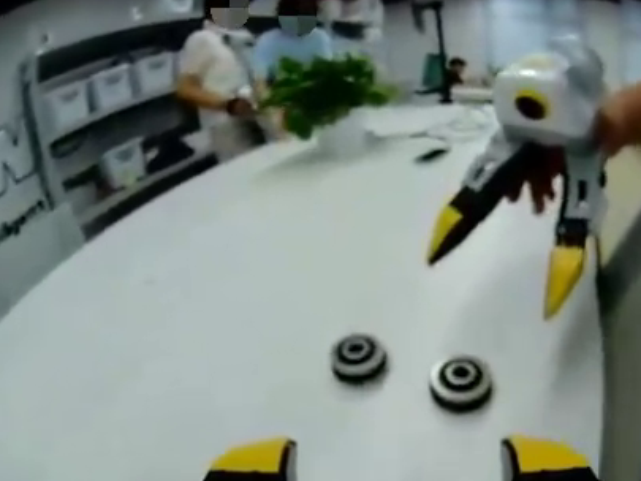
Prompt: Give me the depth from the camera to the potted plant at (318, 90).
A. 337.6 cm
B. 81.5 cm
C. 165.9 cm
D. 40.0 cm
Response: B

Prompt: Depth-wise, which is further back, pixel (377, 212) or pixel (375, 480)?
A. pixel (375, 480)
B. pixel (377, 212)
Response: B

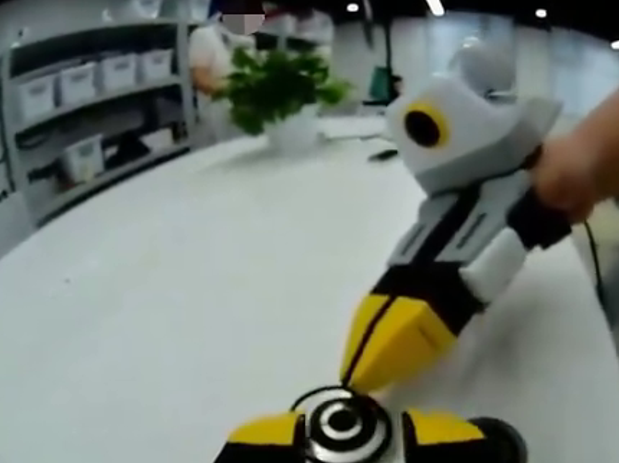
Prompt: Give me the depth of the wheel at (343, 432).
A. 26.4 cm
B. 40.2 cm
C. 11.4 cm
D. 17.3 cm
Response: C

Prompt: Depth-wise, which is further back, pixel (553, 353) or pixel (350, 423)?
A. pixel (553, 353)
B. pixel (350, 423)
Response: A

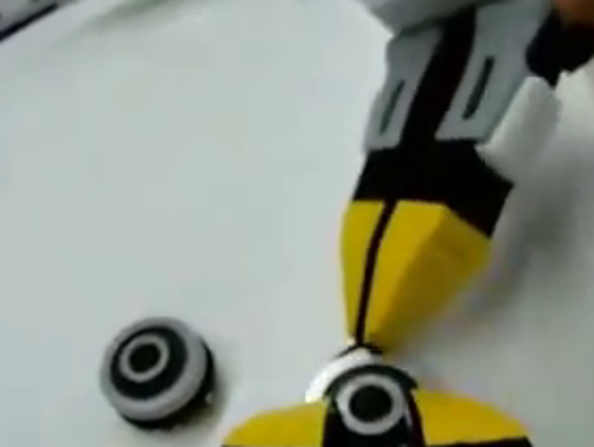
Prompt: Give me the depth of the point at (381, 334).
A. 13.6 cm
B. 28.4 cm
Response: A

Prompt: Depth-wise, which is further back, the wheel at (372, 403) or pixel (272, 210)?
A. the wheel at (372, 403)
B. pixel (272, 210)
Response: B

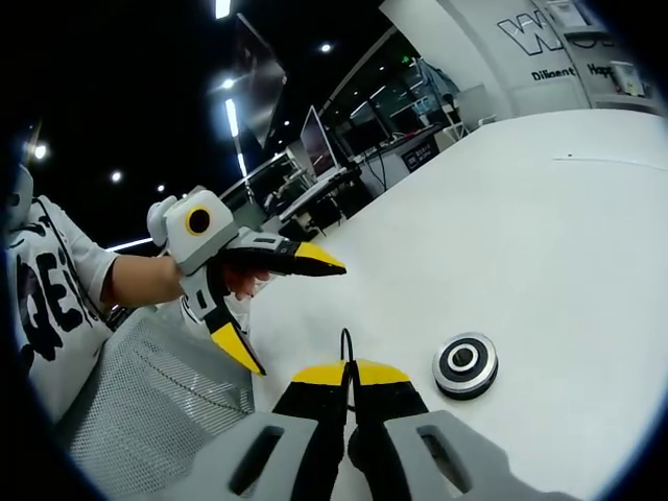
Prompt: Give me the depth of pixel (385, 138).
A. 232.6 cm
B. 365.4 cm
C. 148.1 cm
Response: A

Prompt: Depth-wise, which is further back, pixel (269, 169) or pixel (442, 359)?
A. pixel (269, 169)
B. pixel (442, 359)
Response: A

